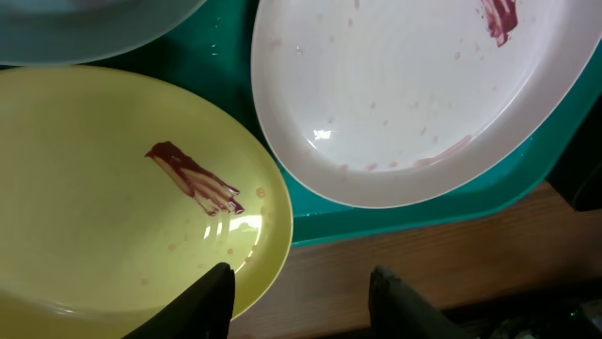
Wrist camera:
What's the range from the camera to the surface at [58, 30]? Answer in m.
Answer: 0.12 m
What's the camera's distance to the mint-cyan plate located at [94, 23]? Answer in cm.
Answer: 12 cm
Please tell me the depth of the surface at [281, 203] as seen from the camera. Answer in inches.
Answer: 7 in
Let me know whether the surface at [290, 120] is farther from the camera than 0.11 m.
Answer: yes
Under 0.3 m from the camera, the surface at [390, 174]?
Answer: yes
